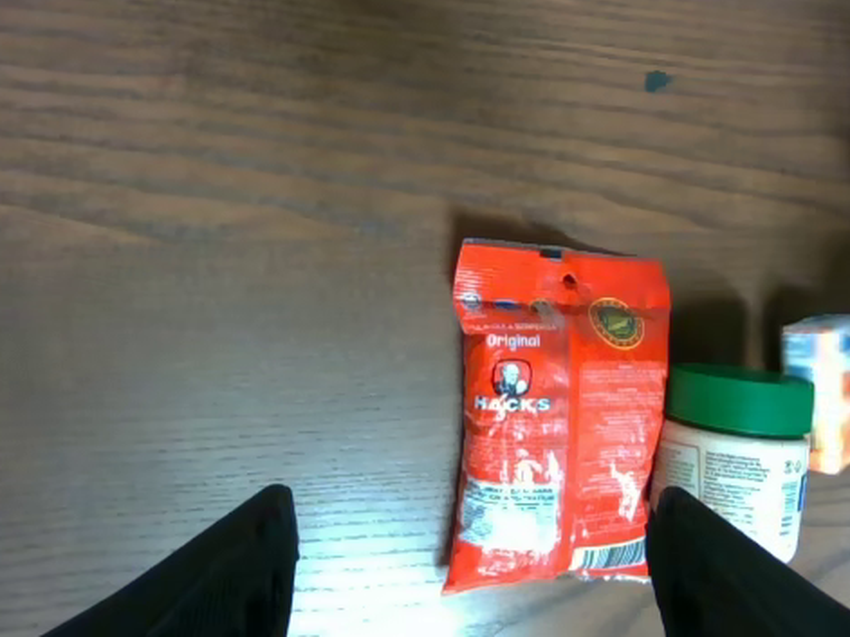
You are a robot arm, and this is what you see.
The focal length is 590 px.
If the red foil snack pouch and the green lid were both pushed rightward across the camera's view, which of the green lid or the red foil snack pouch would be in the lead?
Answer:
the green lid
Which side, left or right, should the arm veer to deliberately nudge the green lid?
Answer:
right
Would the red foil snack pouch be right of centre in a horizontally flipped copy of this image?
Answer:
no
